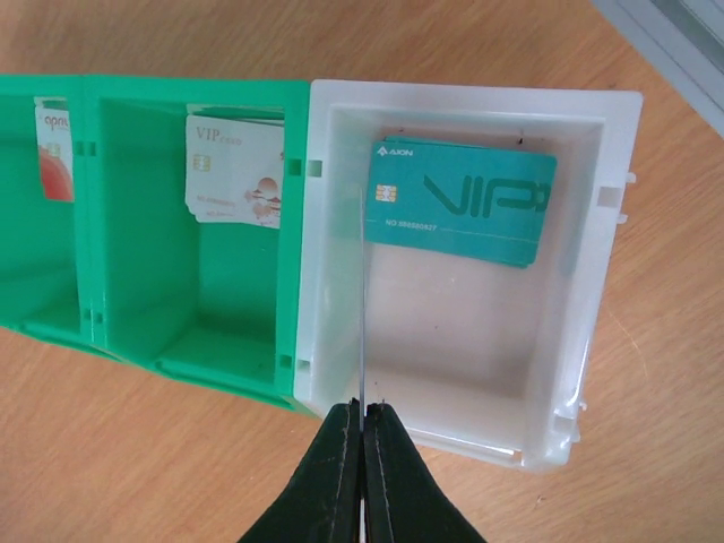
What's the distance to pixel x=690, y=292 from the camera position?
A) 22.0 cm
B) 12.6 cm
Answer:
A
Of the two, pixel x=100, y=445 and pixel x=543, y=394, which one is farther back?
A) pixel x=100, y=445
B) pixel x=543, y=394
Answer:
A
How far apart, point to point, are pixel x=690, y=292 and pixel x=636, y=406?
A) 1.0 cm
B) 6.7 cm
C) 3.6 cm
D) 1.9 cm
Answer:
B
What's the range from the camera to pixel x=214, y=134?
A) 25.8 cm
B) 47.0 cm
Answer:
A
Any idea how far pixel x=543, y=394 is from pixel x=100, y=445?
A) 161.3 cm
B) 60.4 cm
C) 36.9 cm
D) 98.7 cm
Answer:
C
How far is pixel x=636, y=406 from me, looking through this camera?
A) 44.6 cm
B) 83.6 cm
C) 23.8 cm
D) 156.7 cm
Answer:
C
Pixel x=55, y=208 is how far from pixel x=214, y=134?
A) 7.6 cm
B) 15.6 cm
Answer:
B
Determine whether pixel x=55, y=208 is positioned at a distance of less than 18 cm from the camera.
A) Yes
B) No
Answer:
B
